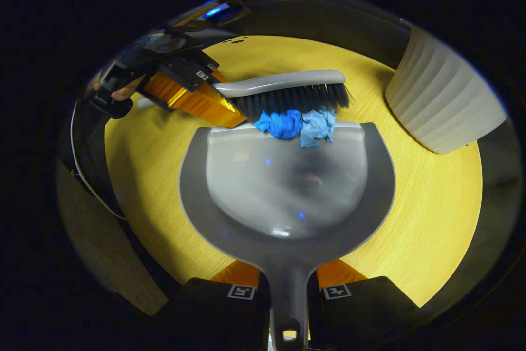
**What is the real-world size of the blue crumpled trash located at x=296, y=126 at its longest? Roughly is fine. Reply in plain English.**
It comes to about 5 cm.

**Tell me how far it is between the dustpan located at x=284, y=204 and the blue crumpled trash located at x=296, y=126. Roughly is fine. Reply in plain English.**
roughly 10 cm

